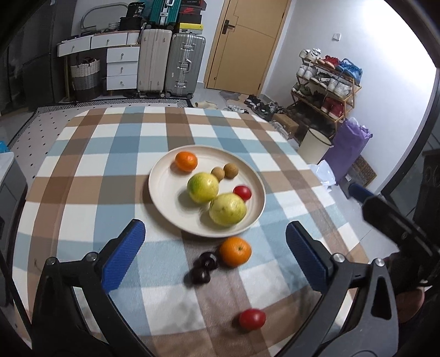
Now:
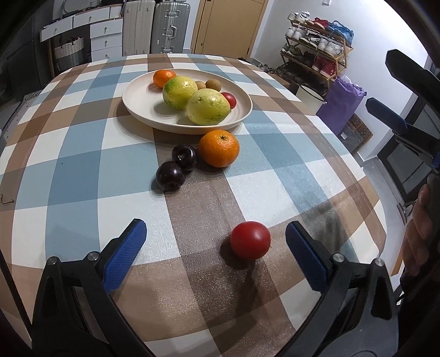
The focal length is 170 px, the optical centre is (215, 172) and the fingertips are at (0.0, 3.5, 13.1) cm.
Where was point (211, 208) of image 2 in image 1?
[227, 296]
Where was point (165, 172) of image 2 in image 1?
[195, 275]
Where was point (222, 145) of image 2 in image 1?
[239, 254]
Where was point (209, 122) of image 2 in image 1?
[228, 224]
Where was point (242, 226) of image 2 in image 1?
[246, 312]
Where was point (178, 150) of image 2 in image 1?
[205, 257]
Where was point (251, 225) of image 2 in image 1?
[253, 311]
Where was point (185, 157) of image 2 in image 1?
[209, 263]
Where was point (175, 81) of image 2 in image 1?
[199, 182]
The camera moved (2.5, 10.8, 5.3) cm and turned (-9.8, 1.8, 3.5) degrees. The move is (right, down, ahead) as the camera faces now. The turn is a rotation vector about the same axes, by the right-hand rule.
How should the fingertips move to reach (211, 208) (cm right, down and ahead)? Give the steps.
In image 1: (227, 296)
Lens distortion: too large to triangulate
Depth by eye ~ 17.6 cm
Right of the camera = (x - centre x) * depth / focal length = (211 - 215) * 17.6 / 170 = -0.4 cm
Down from the camera = (y - centre y) * depth / focal length = (208 - 172) * 17.6 / 170 = 3.7 cm
Offset = (right, down, depth) - fingertips = (-0.4, 3.7, 17.6) - (0.0, 3.5, 13.1) = (-0.4, 0.2, 4.5) cm
Between the fingers? no
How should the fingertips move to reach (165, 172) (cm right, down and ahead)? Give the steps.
In image 1: (195, 275)
Lens distortion: too large to triangulate
Depth by eye ~ 16.4 cm
Right of the camera ~ -5.0 cm
Down from the camera ~ 0.1 cm
Offset = (right, down, depth) - fingertips = (-5.0, 0.1, 16.4) - (0.0, 3.5, 13.1) = (-5.0, -3.4, 3.3) cm
Between the fingers? no
